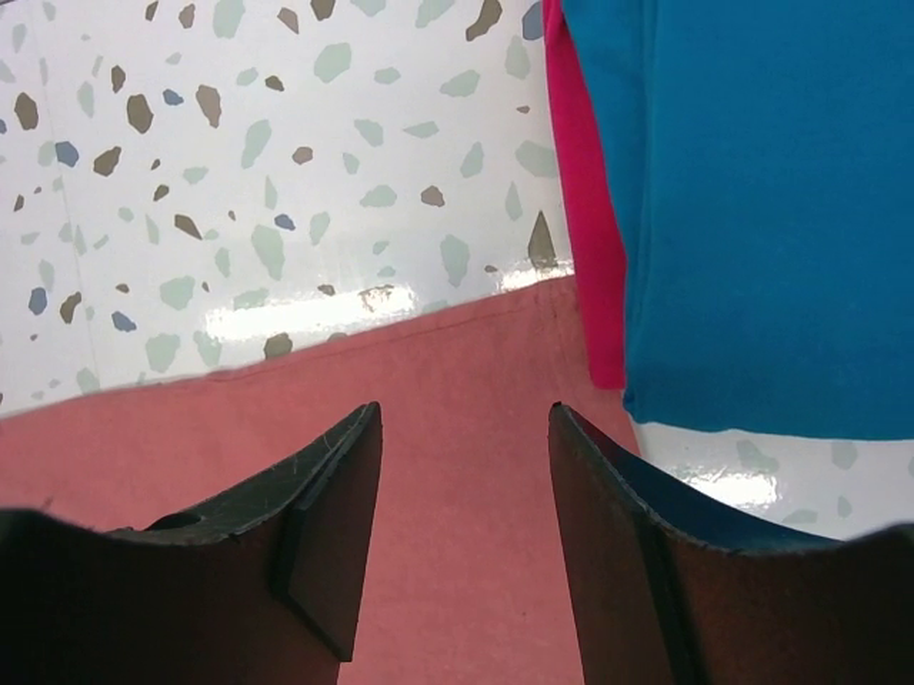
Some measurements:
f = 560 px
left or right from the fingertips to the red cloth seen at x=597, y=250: Right.
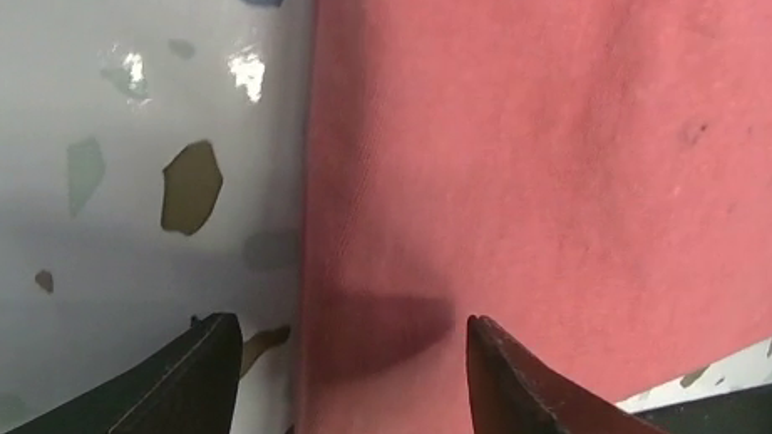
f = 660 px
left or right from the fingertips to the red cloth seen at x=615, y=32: Right.
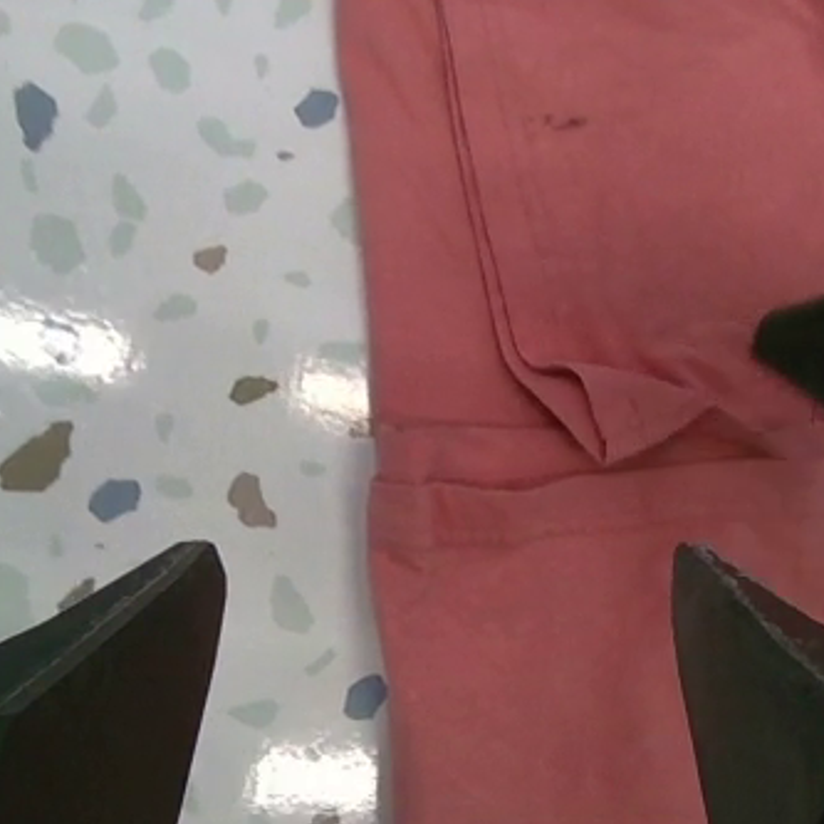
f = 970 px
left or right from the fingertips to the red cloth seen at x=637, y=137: Right.
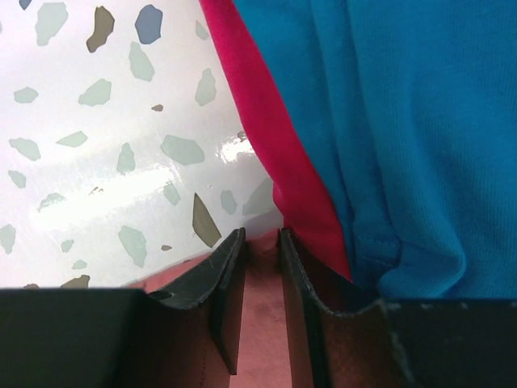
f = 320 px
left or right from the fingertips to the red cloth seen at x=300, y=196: Right.
